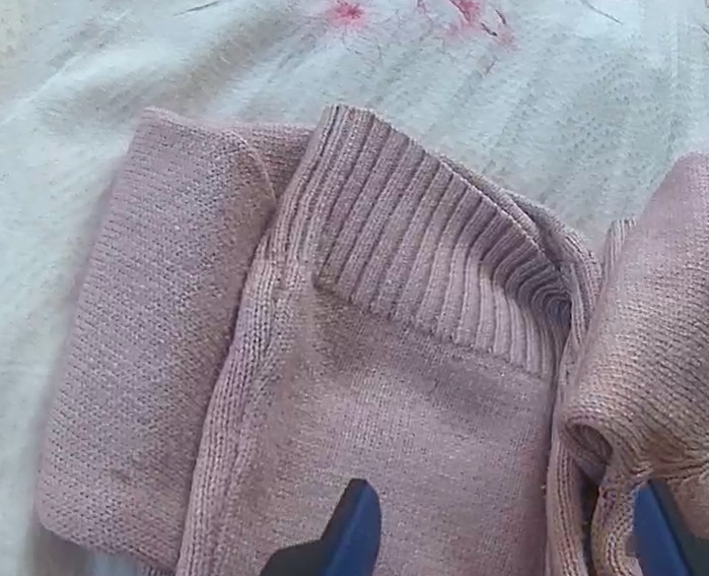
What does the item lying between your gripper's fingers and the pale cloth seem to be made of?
Knitted yarn
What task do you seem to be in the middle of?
I seem to be folding or arranging a piece of clothing.
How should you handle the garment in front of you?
Grip it gently by a thick edge and move it slowly so the fabric doesn't snag or stretch.
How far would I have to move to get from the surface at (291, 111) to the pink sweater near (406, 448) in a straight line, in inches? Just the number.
5.9
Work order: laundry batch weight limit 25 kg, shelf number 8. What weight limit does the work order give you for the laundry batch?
The work order gives a weight limit of 25 kg for the laundry batch.
